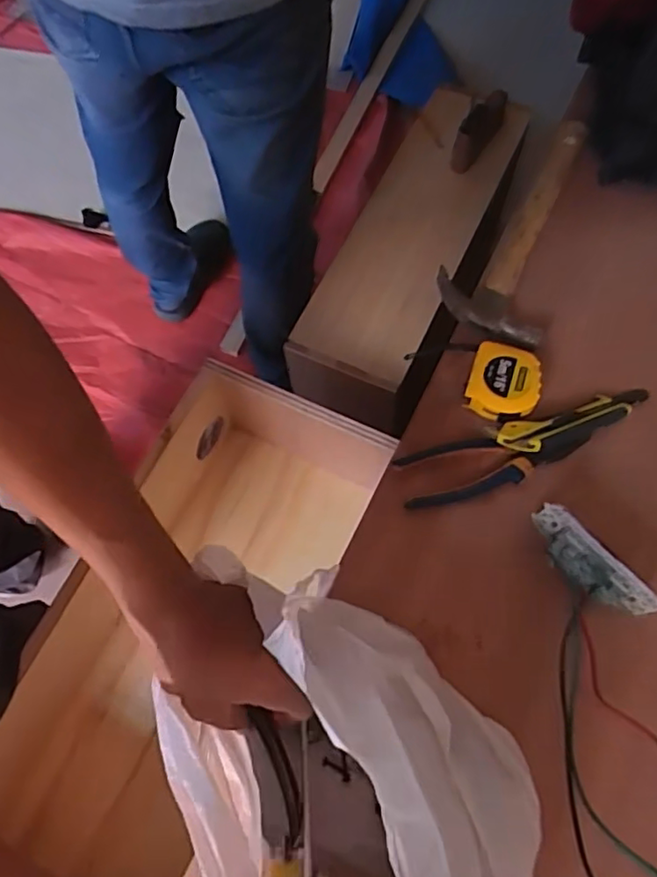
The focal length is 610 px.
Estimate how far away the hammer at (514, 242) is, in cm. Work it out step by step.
Edge pixels: (570, 121), (525, 346)
Physical size across the line of sight: about 25.6 cm
Size in the image = sqrt((570 - 525)^2 + (346 - 121)^2) = 229 px
Distance = focal length * physical size / size in the image = 610 * 25.6 / 229 = 68.2 cm
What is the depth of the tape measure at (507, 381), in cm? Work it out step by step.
Edge pixels: (493, 341), (493, 421)
Physical size across the line of sight: about 7.9 cm
Size in the image = 421 - 341 = 80 px
Distance = focal length * physical size / size in the image = 610 * 7.9 / 80 = 60.2 cm
